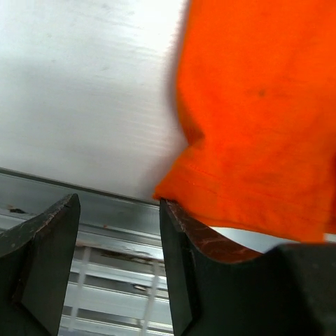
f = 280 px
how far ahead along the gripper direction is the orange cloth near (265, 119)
Approximately 3.0 centimetres.
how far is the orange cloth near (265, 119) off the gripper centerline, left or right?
Right by 7.7 centimetres.
